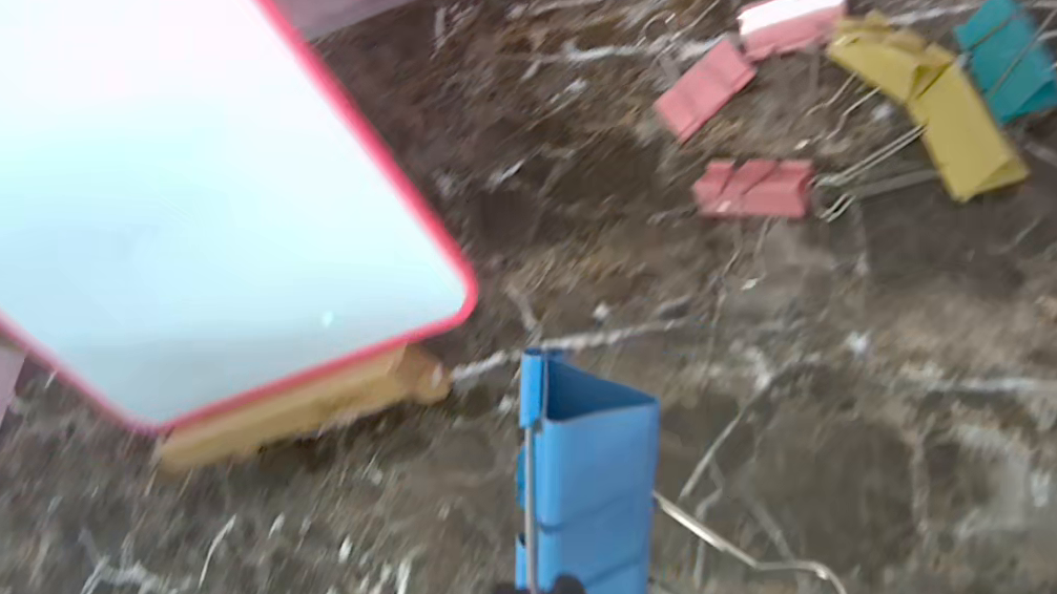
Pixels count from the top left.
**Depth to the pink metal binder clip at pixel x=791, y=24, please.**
0.367 m

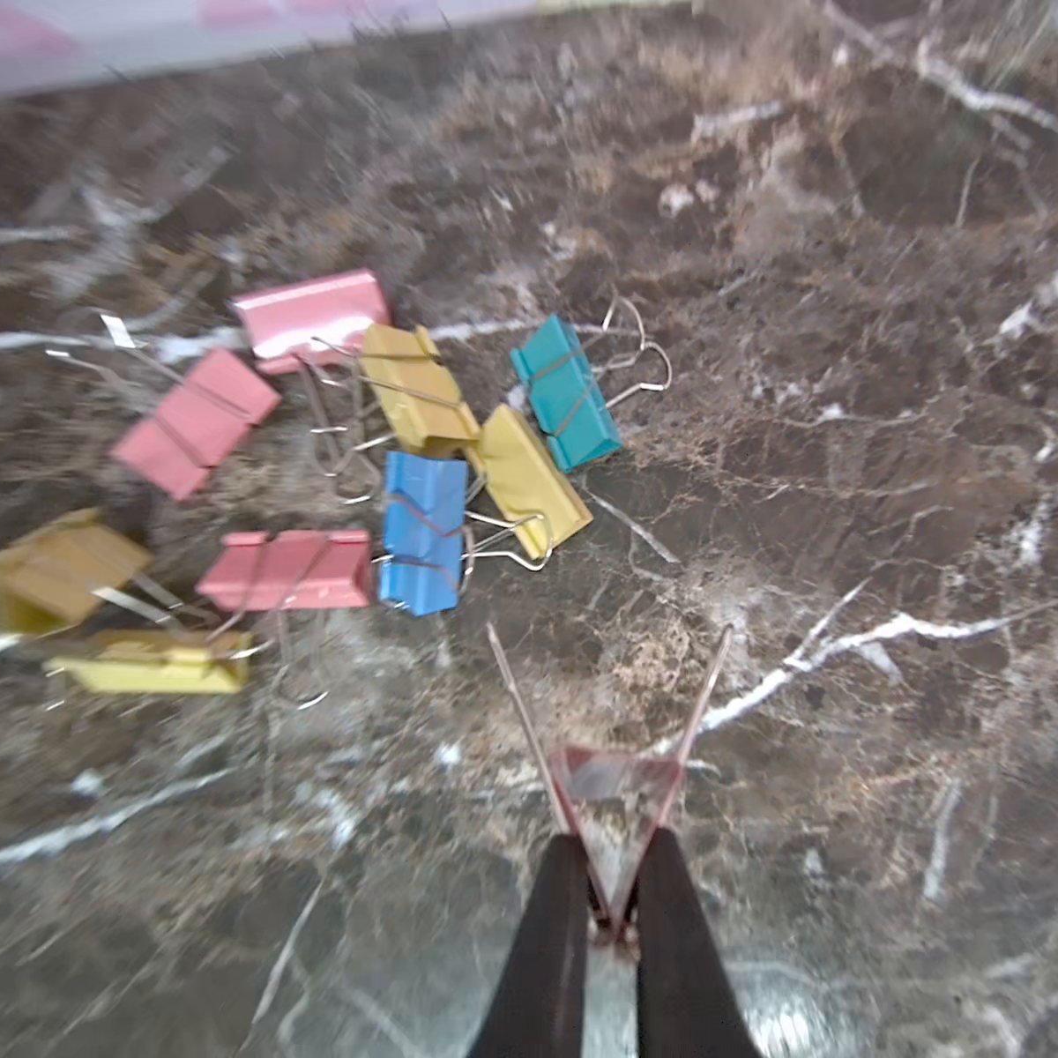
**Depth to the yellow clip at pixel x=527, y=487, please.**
0.223 m

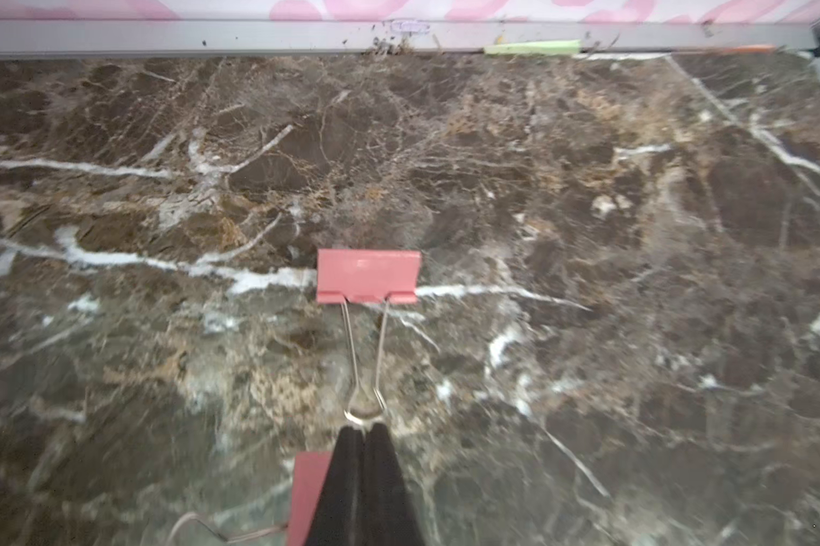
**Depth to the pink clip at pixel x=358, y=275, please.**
0.177 m

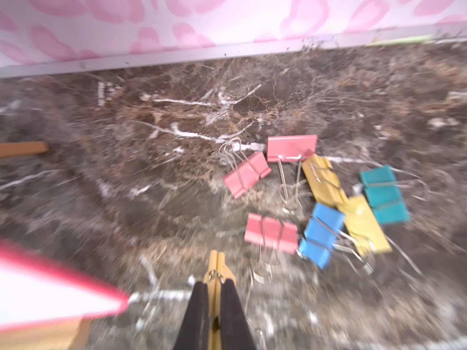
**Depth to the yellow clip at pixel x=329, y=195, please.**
0.194 m

